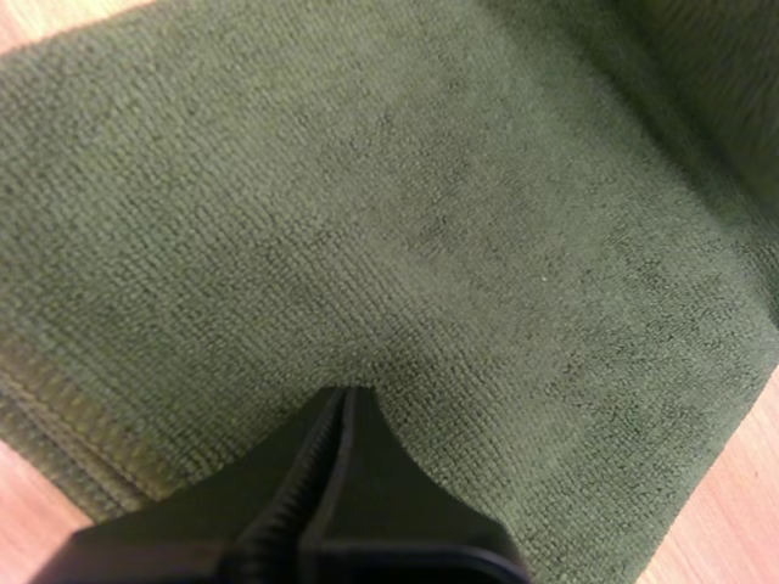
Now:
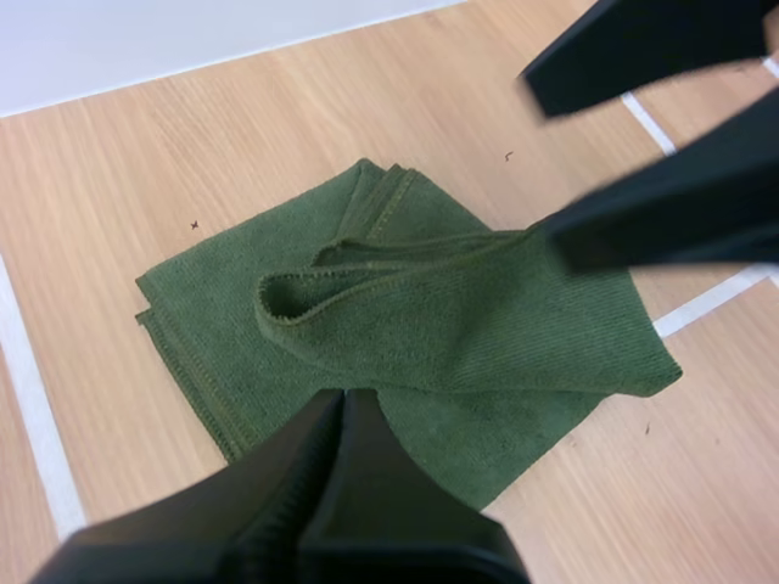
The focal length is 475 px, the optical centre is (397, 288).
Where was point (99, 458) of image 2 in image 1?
out of view
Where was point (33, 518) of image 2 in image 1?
out of view
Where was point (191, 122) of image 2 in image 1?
out of view
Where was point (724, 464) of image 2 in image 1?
[761, 507]
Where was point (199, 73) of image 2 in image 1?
out of view
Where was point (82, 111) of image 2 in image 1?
out of view
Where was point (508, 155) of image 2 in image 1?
out of view
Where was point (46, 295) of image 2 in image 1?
out of view
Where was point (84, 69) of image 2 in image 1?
out of view
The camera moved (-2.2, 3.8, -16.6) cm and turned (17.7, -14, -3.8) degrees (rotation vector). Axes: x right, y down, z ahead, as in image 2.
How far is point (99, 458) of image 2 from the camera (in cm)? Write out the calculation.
Same point in image 1: out of view, so can't triangulate
Depth ≈ 22.8 cm
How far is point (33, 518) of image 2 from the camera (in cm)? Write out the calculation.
Same point in image 1: out of view, so can't triangulate
Depth ≈ 21.5 cm
